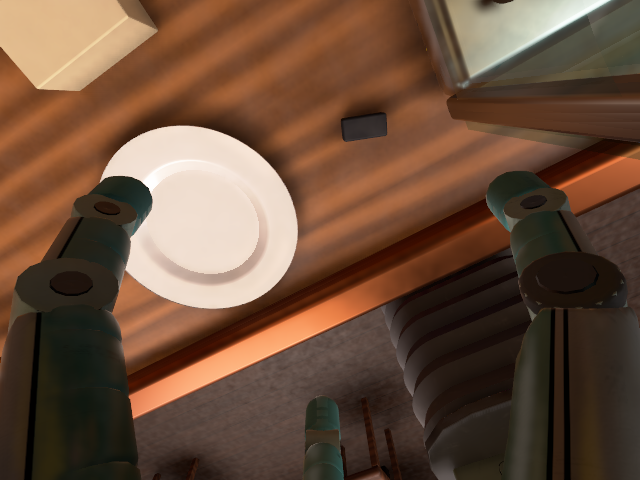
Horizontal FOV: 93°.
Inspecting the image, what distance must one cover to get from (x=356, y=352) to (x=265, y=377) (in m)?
0.620

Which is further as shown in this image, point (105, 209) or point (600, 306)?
point (105, 209)

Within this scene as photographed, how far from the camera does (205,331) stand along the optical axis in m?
0.499

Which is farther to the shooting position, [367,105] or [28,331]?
[367,105]

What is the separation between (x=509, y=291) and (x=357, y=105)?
0.365 metres

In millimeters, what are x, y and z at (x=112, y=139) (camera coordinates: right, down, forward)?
(-255, -124, 374)

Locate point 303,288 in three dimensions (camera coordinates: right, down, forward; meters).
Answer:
(-0.025, 0.075, 0.468)

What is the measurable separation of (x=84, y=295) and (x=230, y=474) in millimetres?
3065

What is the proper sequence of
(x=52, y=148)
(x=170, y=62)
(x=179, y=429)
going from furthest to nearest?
(x=179, y=429)
(x=52, y=148)
(x=170, y=62)

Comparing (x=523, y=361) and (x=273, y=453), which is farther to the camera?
(x=273, y=453)

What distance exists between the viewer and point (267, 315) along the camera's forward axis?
45.5cm

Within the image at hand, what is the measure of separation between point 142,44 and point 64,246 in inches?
14.33

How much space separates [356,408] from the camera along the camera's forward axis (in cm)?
212.5

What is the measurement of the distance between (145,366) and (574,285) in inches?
24.51

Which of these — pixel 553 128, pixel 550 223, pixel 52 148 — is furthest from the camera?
pixel 52 148

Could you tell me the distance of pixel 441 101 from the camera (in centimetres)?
36.3

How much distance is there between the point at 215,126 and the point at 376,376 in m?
1.995

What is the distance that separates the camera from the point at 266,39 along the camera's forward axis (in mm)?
334

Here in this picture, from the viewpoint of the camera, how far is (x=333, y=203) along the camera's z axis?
0.413 meters

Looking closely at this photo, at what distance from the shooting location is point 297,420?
7.105ft

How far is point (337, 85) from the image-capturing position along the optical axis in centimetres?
35.4

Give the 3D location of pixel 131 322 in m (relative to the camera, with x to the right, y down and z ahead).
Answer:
(-0.303, 0.133, 0.489)

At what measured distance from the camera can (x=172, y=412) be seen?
2.109 metres
